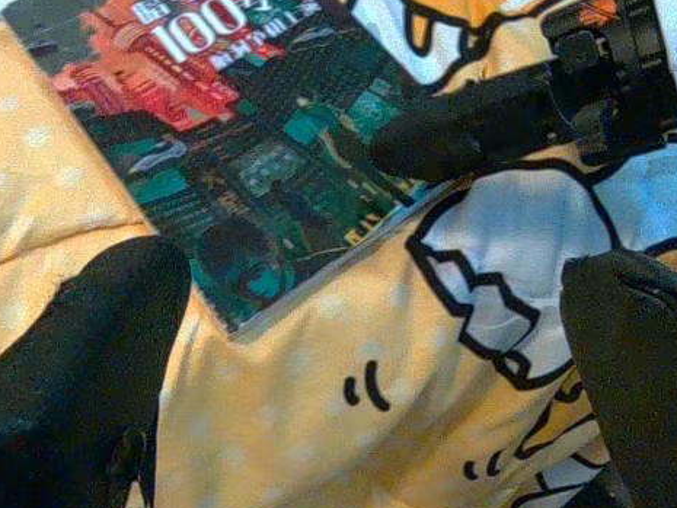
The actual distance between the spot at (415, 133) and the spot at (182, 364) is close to 13.3 centimetres.
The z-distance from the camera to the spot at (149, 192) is 26.0 centimetres.
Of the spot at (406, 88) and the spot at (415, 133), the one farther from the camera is the spot at (406, 88).
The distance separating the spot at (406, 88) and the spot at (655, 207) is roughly 13.2 centimetres.
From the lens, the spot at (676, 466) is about 7.3 centimetres away.
